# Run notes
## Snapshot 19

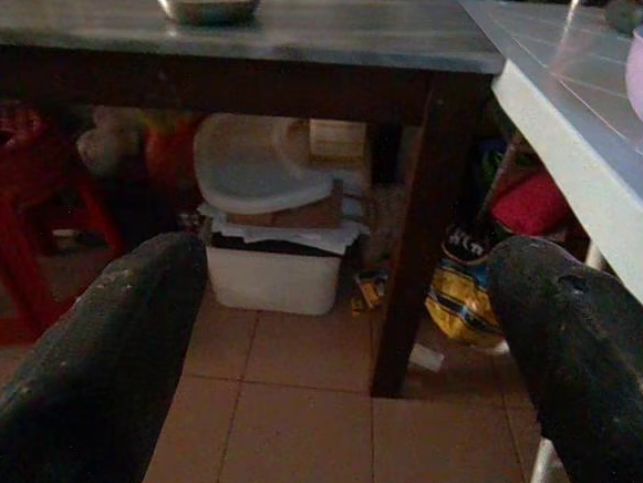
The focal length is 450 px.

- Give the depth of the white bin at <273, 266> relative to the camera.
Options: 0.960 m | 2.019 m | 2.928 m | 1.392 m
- 0.960 m
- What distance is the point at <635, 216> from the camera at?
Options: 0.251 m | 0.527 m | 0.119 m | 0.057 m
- 0.251 m
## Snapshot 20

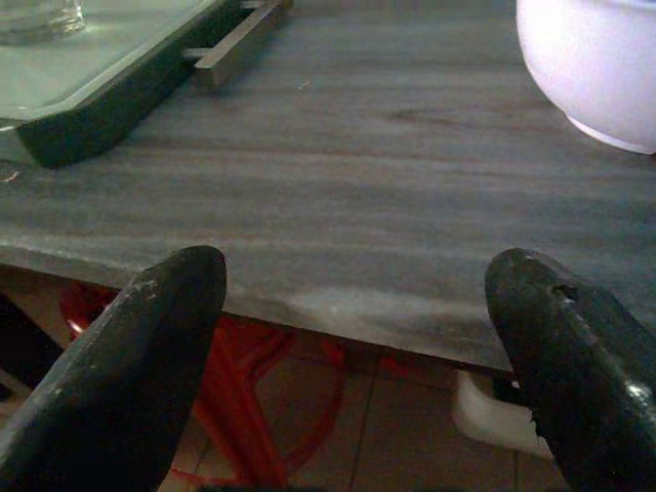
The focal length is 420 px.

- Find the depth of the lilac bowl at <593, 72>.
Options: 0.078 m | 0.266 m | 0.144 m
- 0.144 m
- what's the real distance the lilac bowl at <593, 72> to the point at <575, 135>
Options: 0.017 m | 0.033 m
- 0.033 m
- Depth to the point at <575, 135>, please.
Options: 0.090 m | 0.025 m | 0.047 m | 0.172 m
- 0.172 m
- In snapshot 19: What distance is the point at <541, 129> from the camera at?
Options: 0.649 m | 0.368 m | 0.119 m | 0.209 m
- 0.368 m
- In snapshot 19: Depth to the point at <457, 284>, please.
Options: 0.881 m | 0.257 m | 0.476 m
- 0.881 m
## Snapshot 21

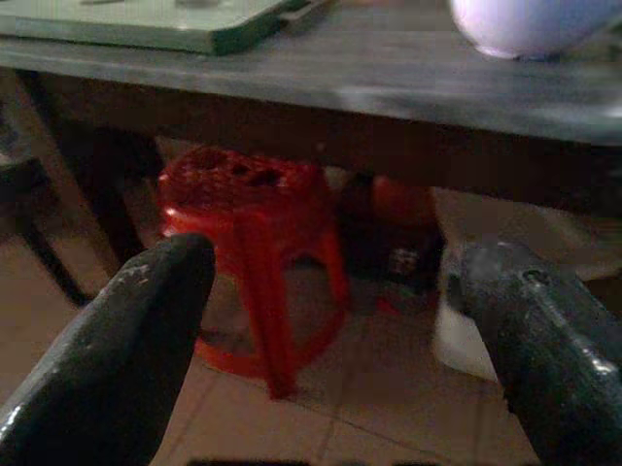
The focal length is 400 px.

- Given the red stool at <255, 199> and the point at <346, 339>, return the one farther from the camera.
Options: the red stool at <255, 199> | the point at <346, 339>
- the point at <346, 339>
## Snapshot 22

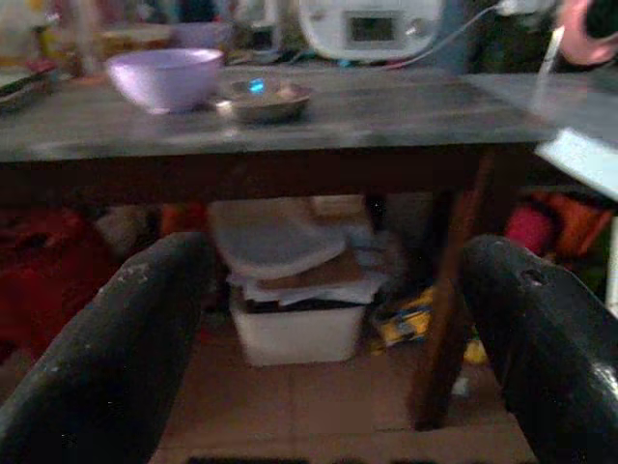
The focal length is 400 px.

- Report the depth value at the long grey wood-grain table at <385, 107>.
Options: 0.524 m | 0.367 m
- 0.524 m
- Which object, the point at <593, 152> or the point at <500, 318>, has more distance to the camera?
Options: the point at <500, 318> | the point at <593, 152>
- the point at <593, 152>
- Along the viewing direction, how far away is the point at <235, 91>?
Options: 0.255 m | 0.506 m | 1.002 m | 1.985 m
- 0.506 m
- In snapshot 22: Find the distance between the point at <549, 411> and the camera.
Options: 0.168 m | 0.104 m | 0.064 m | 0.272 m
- 0.064 m
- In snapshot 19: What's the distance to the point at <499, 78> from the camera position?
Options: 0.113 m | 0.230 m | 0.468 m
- 0.468 m
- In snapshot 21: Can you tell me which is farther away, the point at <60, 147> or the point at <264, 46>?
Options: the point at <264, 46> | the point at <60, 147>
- the point at <60, 147>
